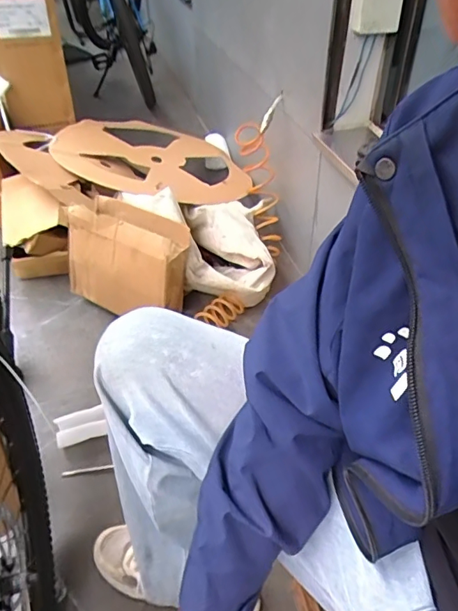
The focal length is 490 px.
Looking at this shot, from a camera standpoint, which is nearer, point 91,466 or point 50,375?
point 91,466

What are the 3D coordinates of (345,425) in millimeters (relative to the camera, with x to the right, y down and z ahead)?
(87, 89, 367)

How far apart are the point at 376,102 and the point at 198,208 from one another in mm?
522

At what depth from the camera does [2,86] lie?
145.6 centimetres

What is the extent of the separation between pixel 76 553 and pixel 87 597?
75 mm

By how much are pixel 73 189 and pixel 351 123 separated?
0.711 meters

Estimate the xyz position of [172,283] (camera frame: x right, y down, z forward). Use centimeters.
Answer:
(-12.8, -5.2, 112.9)

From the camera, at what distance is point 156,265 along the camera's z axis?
1080mm

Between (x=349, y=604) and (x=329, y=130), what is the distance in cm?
86.1

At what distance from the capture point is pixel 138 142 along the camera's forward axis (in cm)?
151.2

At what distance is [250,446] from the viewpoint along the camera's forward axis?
0.427 metres

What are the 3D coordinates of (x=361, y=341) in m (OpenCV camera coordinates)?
(0.085, 0.023, 0.313)

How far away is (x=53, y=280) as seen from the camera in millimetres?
1334

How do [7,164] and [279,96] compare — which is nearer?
[279,96]

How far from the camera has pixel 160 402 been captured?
0.506 m

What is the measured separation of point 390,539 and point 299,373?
150 millimetres

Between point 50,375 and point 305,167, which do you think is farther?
point 305,167

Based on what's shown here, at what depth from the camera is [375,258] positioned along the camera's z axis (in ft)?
0.902

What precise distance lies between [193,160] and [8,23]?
1.973 feet

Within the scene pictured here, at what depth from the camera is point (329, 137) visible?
102.4 cm

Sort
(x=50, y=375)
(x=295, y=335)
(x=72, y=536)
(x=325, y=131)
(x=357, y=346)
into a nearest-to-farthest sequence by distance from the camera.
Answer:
(x=357, y=346) < (x=295, y=335) < (x=72, y=536) < (x=325, y=131) < (x=50, y=375)

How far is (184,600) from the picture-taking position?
0.445 m

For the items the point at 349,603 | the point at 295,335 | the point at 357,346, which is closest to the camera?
the point at 357,346
